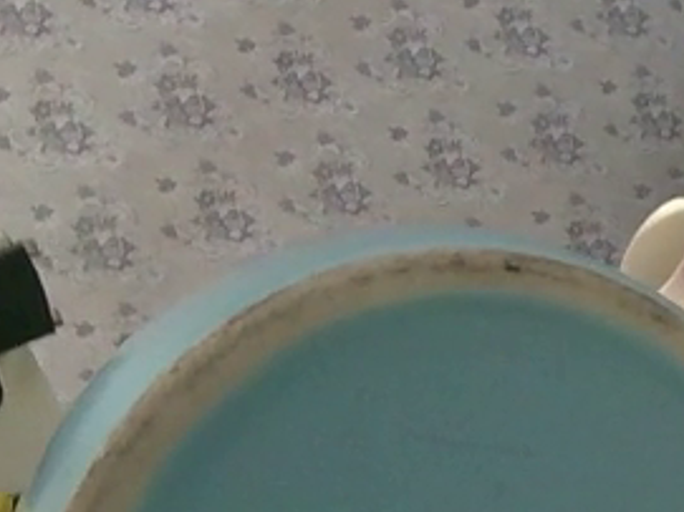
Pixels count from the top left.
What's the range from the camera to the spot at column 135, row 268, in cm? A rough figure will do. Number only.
71
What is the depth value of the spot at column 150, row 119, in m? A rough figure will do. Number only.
0.71
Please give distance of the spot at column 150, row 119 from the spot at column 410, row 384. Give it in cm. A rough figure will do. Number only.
66
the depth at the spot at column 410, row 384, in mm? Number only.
67
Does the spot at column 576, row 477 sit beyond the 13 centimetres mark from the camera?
No
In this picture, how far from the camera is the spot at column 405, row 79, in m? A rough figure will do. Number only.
0.73
